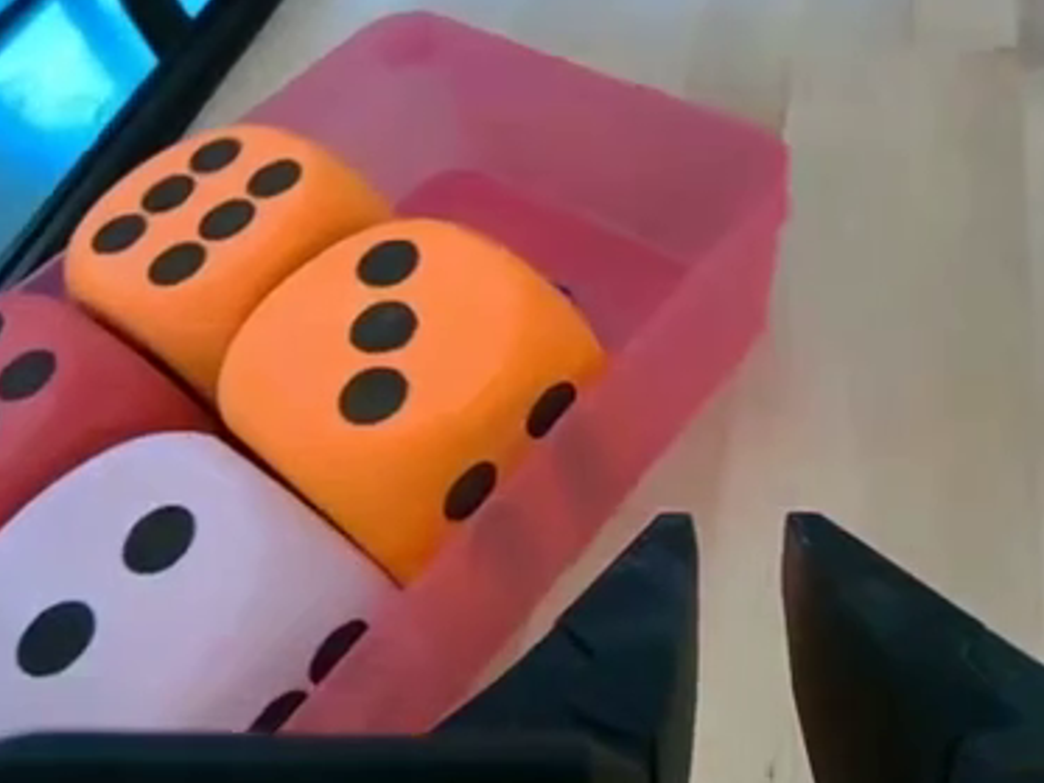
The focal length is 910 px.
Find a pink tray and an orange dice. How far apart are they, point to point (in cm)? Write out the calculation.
Pink tray: at (625, 185), depth ≈ 33.7 cm
Orange dice: at (415, 359), depth ≈ 22.2 cm
Gap across the image ≈ 8.5 cm
Depth gap = 33.7 - 22.2 = 11.5 cm
Total distance = √(gap across the image² + depth gap²) = √(8.5² + 11.5²) = 14.3 cm
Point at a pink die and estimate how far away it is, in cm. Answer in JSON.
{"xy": [166, 597], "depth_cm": 19.2}
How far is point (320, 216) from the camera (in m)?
0.265
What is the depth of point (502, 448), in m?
0.222
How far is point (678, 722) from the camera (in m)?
0.071
